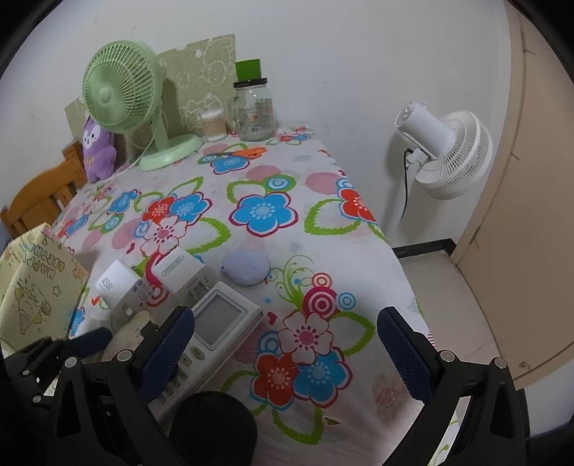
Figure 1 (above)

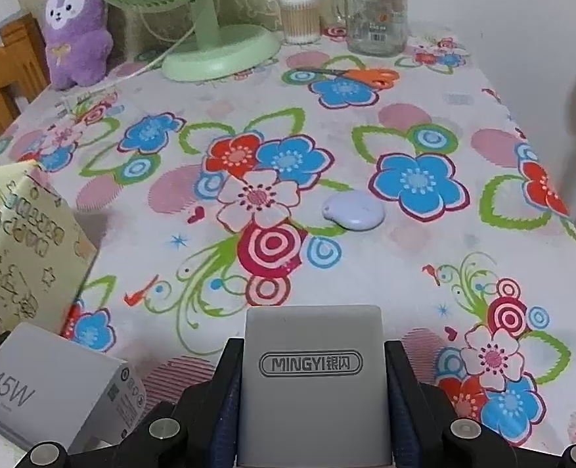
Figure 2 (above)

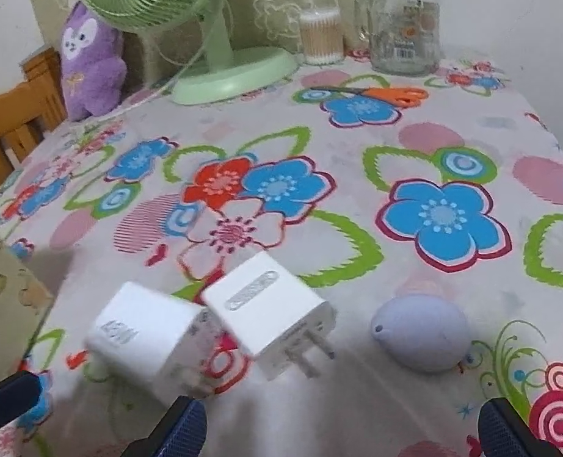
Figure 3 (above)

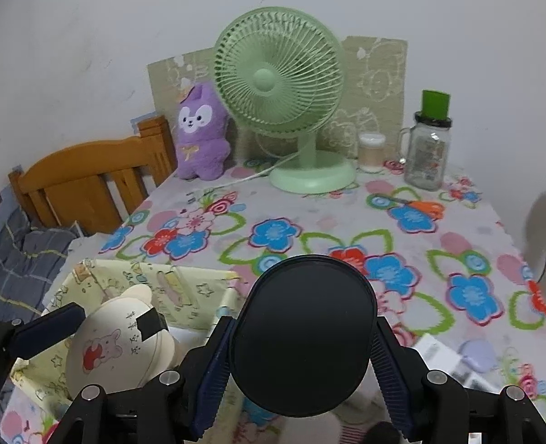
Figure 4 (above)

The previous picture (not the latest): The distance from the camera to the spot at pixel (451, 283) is 0.174 meters.
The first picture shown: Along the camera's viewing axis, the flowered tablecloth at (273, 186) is 0.299 meters out.
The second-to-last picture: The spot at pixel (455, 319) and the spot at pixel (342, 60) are 0.427 meters apart.
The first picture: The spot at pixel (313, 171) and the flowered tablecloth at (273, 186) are 0.074 meters apart.
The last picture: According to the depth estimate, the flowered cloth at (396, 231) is 0.381 meters from the camera.
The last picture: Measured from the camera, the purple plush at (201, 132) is 0.556 meters away.
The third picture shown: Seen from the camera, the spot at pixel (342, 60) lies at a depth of 0.479 meters.
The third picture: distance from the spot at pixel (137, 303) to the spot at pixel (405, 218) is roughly 0.156 meters
